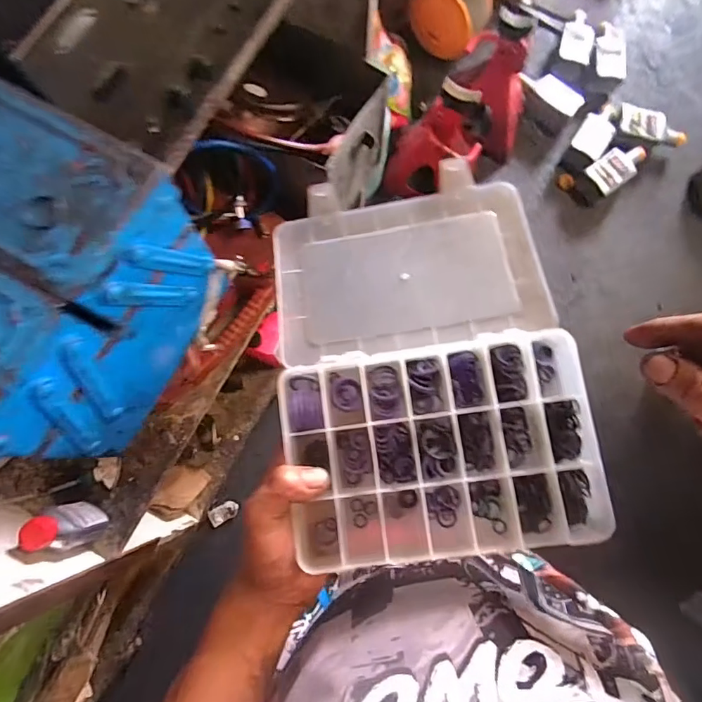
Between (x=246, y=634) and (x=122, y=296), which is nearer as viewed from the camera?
(x=122, y=296)

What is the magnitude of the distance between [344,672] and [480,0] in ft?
5.347

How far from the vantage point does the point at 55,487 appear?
0.786 metres

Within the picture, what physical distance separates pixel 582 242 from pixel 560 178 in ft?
0.682

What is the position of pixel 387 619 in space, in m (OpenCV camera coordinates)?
(0.023, 0.172, 0.297)

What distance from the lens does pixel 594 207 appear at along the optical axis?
138.0cm

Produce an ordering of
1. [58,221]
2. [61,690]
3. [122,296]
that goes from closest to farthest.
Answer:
[58,221], [122,296], [61,690]

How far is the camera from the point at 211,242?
783 millimetres

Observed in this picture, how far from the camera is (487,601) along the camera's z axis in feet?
0.976

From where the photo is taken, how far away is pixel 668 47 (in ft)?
4.742

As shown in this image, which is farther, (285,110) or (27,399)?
(285,110)

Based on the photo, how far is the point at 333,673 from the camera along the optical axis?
261 millimetres

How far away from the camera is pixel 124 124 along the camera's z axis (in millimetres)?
341

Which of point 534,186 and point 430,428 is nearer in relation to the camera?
point 430,428

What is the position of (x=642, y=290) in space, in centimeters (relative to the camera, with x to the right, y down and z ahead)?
(86.1, -18.0, 137.3)

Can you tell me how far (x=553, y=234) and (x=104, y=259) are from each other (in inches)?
56.72

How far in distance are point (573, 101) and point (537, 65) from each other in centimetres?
16.9

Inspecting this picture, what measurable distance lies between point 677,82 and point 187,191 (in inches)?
60.15

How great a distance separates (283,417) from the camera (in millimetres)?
315

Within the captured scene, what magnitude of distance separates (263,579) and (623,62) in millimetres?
1748

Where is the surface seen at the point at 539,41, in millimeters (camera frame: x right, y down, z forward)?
(584, -955, 1436)

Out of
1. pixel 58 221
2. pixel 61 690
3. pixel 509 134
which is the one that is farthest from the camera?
pixel 509 134

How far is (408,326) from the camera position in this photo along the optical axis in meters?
0.348
